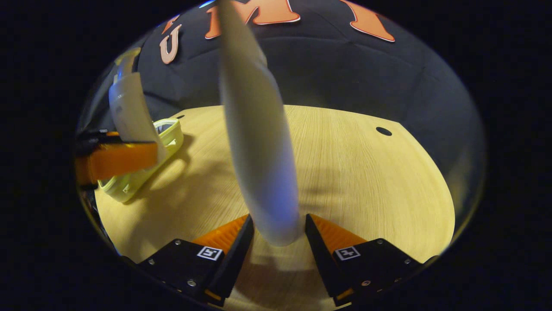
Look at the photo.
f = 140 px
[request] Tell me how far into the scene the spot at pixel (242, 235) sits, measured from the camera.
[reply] 10.0 centimeters.
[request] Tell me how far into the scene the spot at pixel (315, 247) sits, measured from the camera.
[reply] 9.4 centimeters.
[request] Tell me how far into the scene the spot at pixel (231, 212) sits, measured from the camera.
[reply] 16.7 centimeters.
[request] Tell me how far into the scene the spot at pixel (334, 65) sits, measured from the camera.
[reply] 30.7 centimeters.
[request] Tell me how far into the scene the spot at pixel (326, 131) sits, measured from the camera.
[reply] 32.1 centimeters.
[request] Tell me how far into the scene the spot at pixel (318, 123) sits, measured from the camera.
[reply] 35.8 centimeters.
